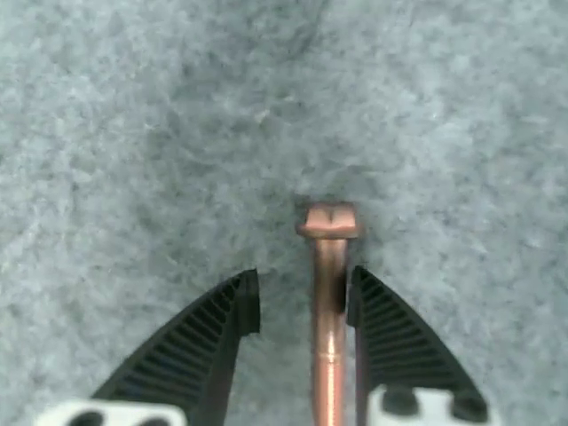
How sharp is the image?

The image is somewhat soft and blurry, with little fine detail.

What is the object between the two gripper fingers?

It is a copper-coloured bolt with a long shank.

Taking depth into account, what's the distance between pixel [277, 232] and the bolt seen at [330, 265]? Use meters. A rough figure will do.

0.02

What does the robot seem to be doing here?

It seems to be lining up its gripper to grasp a piece of hardware.

camera to the bolt seen at [330, 265] distance pls
Use meters. A rough figure will do.

0.12

Compute the depth of pixel [539, 229] in camera coordinates. Use meters. A rough figure will do.

0.13

